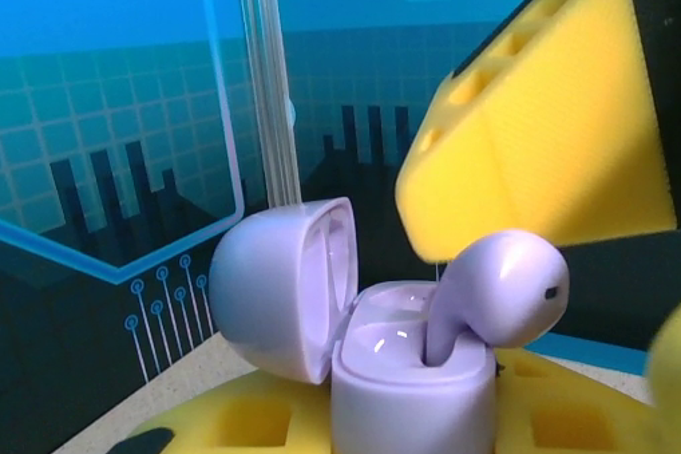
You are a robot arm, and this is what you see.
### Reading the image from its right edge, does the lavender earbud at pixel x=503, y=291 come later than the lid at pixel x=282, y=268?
no

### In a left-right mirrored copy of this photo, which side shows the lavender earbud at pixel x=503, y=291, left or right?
left

